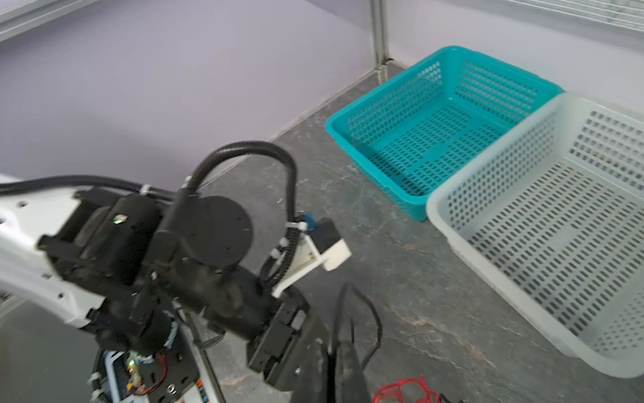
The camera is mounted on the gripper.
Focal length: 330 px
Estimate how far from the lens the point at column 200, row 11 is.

60.0 centimetres

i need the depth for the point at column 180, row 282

28.9 centimetres

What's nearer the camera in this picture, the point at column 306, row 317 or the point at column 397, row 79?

The point at column 306, row 317

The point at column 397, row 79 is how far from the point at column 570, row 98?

29.4 centimetres

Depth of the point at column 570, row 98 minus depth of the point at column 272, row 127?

-30.8 centimetres

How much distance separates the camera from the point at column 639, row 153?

48.1 centimetres

